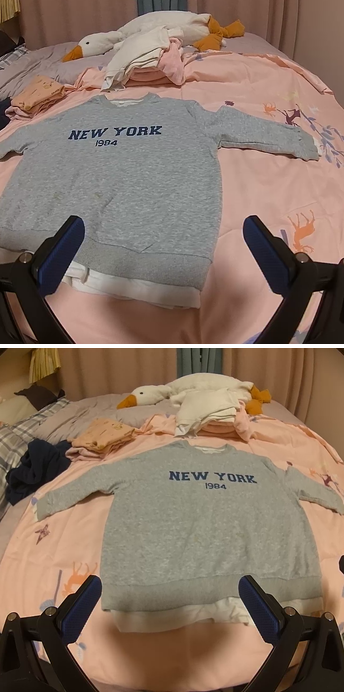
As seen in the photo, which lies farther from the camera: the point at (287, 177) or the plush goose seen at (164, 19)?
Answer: the plush goose seen at (164, 19)
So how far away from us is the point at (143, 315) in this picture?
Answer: roughly 170 millimetres
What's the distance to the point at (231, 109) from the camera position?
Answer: roughly 424 millimetres
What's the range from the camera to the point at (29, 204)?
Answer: roughly 267 millimetres
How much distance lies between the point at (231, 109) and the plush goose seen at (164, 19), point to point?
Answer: roughly 656 millimetres
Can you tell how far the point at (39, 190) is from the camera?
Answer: roughly 291 millimetres
